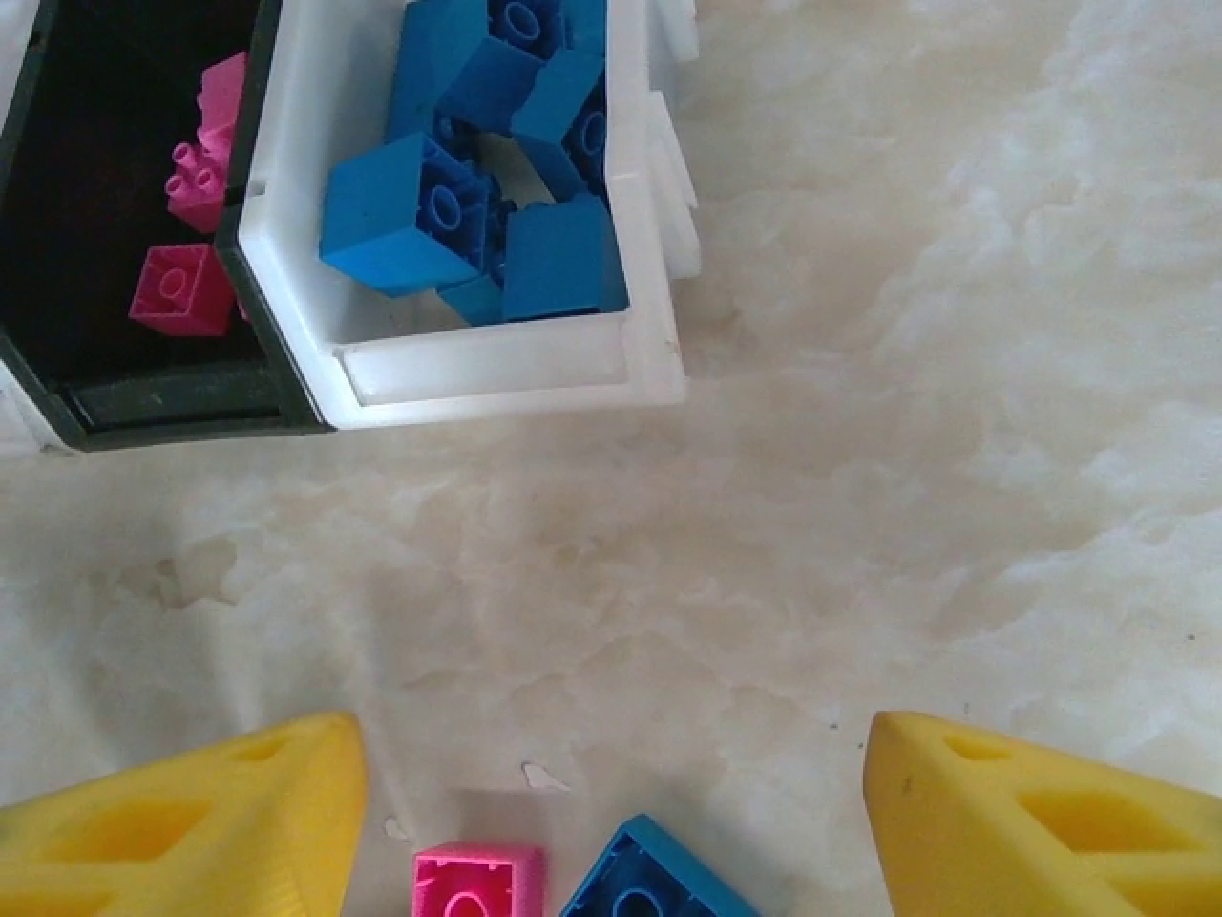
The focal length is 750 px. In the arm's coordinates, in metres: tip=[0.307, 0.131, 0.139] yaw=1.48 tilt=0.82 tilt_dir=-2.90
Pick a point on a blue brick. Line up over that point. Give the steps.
Blue brick: pixel (642, 877)
Going straight down, the gripper lands at: (768, 726)
Offset right in the picture ≈ -0.032 m
Offset up in the picture ≈ -0.036 m
Picture right, in the arm's axes = (cos(yaw), sin(yaw)) = (cos(1.48), sin(1.48)) = (0.091, 0.996)
Picture up, in the arm's axes = (-sin(yaw), cos(yaw)) = (-0.996, 0.091)
Move = offset right × picture right + offset up × picture up = -0.032 × (0.091, 0.996) + (-0.036) × (-0.996, 0.091) = (0.033, -0.035) m
New position = tip + move = (0.307, 0.131) + (0.033, -0.035) = (0.340, 0.096) m
Length of the move = √(0.033² + (-0.035)²) = 0.048 m
Lined up to begin with (within 0.02 m)? 0.048 ≥ 0.02, so no
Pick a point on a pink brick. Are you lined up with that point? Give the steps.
Pink brick: pixel (184, 295)
Going straight down, the gripper lands at: (768, 726)
Offset right in the picture ≈ -0.214 m
Offset up in the picture ≈ 0.163 m
Picture right, in the arm's axes = (cos(yaw), sin(yaw)) = (cos(1.48), sin(1.48)) = (0.091, 0.996)
Picture up, in the arm's axes = (-sin(yaw), cos(yaw)) = (-0.996, 0.091)
Move = offset right × picture right + offset up × picture up = -0.214 × (0.091, 0.996) + 0.163 × (-0.996, 0.091) = (-0.182, -0.198) m
New position = tip + move = (0.307, 0.131) + (-0.182, -0.198) = (0.125, -0.067) m
Length of the move = √((-0.182)² + (-0.198)²) = 0.269 m
Lined up (within 0.02 m)? 0.269 ≥ 0.02, so no
